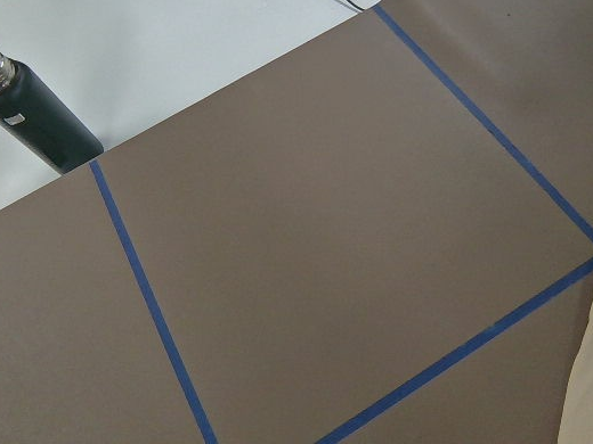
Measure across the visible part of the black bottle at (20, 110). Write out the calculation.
Physical size ≈ 6.7 cm
Edges: (3, 127), (45, 86)
Size in pixels = √((45 − 3)² + (127 − 86)²) = 59 px
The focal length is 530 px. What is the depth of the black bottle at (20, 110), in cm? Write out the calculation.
Distance = focal length × physical size / size in pixels = 530 × 6.7 / 59 = 60.2 cm
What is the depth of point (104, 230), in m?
0.584
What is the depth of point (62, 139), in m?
0.667
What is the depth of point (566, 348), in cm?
46.6
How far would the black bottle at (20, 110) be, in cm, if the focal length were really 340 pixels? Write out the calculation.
Distance = focal length × physical size / size in pixels = 340 × 6.7 / 59 = 38.6 cm
